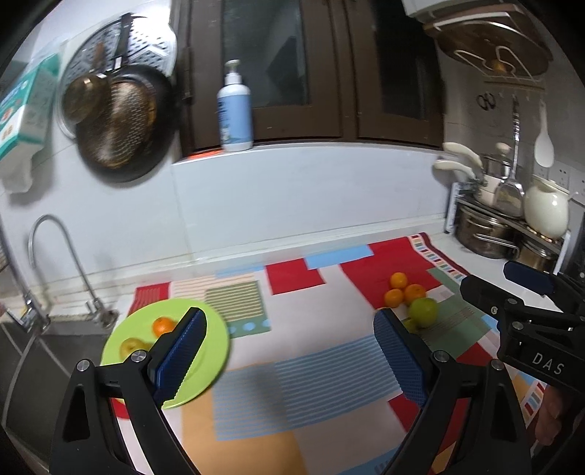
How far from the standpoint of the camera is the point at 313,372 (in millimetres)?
257

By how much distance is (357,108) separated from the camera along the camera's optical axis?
17.98 inches

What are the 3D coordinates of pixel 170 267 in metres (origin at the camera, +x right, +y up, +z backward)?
(-0.254, -0.040, -0.430)

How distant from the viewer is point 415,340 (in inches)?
3.06

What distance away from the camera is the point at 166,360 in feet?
0.22

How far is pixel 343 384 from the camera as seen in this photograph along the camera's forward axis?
235 millimetres

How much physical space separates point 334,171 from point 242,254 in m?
0.26

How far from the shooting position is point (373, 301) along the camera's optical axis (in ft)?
1.21

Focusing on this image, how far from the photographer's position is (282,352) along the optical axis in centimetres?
28.8

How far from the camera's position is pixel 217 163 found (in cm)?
37.8

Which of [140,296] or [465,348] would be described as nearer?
[465,348]

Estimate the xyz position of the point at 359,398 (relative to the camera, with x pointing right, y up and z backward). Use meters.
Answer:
(0.082, -0.177, -0.213)

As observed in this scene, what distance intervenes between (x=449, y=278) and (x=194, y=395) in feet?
1.66

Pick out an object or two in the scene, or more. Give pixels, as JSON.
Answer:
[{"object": "sink", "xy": [55, 351]}]

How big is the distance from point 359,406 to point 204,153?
491 millimetres

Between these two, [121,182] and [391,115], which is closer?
[121,182]

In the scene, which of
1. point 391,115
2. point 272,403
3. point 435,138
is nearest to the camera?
point 272,403

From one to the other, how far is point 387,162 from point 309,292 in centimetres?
34.9
